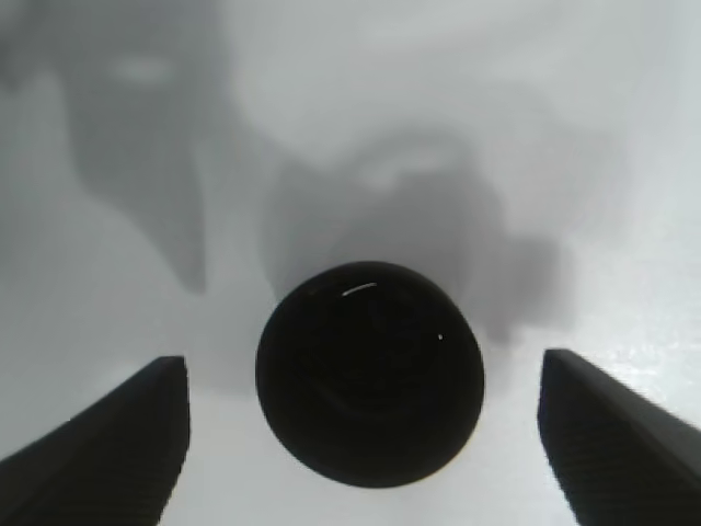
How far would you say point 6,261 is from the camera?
14.8 centimetres

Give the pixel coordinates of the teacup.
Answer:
(371, 373)

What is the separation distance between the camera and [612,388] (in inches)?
3.82

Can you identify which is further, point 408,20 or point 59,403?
point 59,403

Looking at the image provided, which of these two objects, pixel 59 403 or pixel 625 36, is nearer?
pixel 625 36

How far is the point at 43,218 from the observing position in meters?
0.146

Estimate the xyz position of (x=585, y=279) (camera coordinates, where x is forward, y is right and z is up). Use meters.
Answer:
(0.141, 0.060, -0.009)

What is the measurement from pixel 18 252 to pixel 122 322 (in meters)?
0.033

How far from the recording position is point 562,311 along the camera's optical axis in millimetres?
143

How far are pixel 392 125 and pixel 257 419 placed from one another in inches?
3.43

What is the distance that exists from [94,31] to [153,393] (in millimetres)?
93

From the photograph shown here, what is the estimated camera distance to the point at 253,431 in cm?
15.3

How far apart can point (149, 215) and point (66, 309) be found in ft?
0.116

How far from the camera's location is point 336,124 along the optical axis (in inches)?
5.45

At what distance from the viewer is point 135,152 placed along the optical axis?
5.59 inches

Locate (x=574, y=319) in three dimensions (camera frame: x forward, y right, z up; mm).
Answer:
(143, 58, -20)

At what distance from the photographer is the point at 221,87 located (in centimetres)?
13.8
